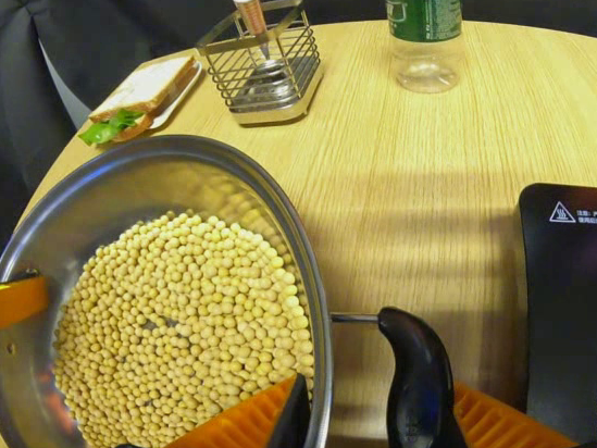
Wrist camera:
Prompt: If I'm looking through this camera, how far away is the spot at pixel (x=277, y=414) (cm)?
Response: 11.3 centimetres

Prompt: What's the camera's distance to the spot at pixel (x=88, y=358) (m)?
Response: 0.204 metres

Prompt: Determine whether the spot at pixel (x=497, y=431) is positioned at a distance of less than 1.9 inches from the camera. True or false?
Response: false

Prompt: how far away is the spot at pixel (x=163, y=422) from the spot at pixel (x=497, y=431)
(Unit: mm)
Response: 183 millimetres

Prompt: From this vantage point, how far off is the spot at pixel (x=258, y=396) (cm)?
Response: 13.0 centimetres

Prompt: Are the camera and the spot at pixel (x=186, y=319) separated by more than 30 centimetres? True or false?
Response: false

